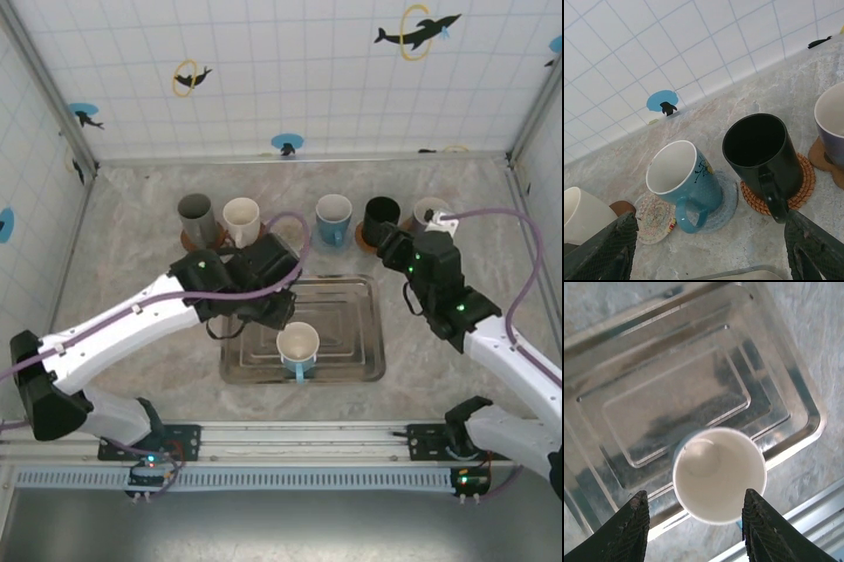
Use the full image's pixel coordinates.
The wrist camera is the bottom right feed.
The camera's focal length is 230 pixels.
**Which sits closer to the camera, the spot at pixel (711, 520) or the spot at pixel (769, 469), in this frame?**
the spot at pixel (711, 520)

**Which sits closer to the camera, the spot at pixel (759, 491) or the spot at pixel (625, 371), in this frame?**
the spot at pixel (759, 491)

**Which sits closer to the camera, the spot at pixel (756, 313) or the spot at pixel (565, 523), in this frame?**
the spot at pixel (565, 523)

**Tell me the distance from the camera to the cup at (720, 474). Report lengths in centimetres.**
27.6 cm

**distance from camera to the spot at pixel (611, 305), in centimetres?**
27.7 cm

